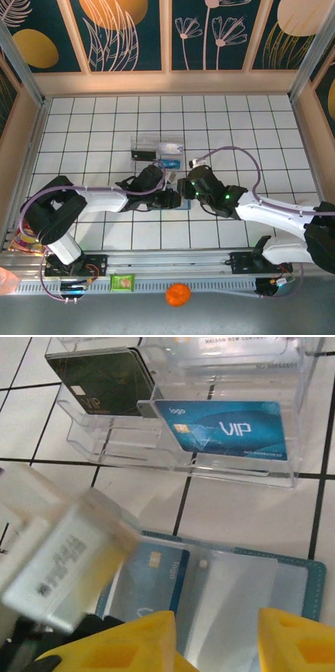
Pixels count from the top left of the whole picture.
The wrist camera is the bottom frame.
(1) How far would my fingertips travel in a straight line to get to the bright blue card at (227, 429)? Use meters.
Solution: 0.137 meters
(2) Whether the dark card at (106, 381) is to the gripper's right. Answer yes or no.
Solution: no
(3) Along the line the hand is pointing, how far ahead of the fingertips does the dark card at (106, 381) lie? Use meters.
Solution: 0.170 meters
